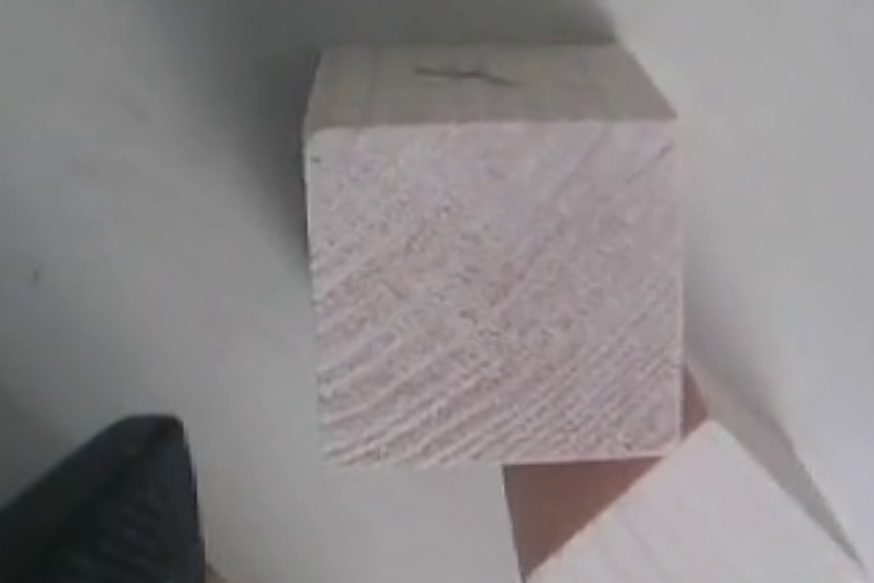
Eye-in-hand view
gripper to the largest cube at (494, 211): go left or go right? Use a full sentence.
Relative to the end effector, the largest cube at (494, 211) falls on the left.

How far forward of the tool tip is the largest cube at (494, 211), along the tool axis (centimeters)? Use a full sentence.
The fingertips would come level with the largest cube at (494, 211) after a forward move of 5.8 cm.

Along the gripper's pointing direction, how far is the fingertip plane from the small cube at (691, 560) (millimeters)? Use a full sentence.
The approach depth from the fingertips to the small cube at (691, 560) is about 67 mm.

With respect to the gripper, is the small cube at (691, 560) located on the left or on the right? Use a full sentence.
To bring the tool in line with the small cube at (691, 560), nudge it right.

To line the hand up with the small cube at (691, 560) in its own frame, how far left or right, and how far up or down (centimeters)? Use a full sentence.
Aligning the claw with the small cube at (691, 560) in gripper coordinates takes 1.5 cm right and 5.9 cm down.

